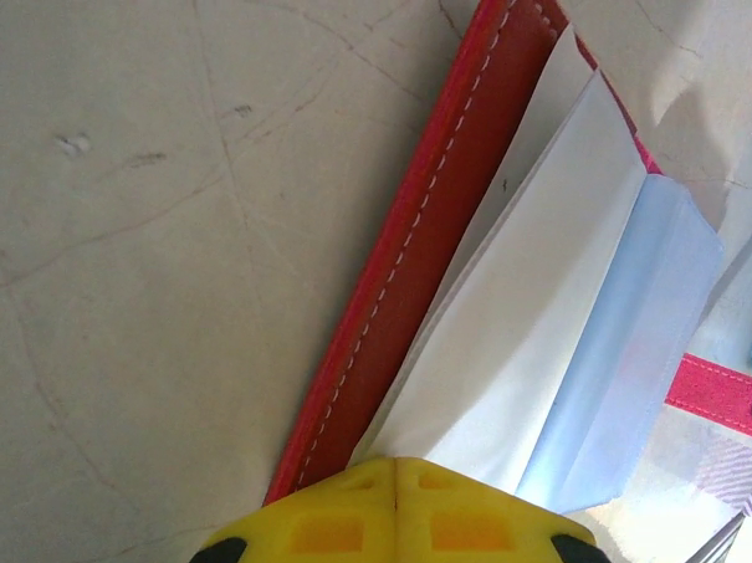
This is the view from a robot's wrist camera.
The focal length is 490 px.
How much up or down, in end-effector terms, separates the jaws' aim from the red wallet @ [512, 34], in meters?
Answer: Should be 0.077 m up.
Find the distance between the red wallet @ [512, 34] and the camera. (in meters)
Answer: 0.078 m, roughly.
how far left or right do the fingers have to go to be in line with the red wallet @ [512, 34]
(in meters)
Answer: Roughly 0.019 m right.
